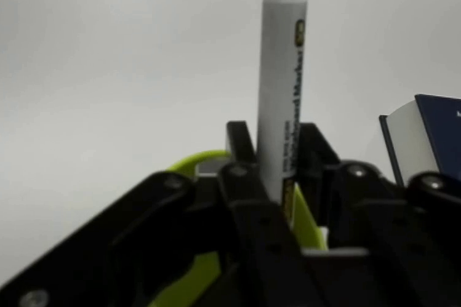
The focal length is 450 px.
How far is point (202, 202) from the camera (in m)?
0.121
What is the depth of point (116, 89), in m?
0.311
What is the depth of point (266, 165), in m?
0.153
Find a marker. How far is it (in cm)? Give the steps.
Position in the image: (282, 61)
Edges: (258, 90), (301, 92)
Apparent size = sqrt((301 - 258)^2 + (92 - 90)^2) = 43 px
Physical size: about 1.4 cm
Distance from the camera = focal length * physical size / apparent size = 450 * 1.4 / 43 = 14.7 cm
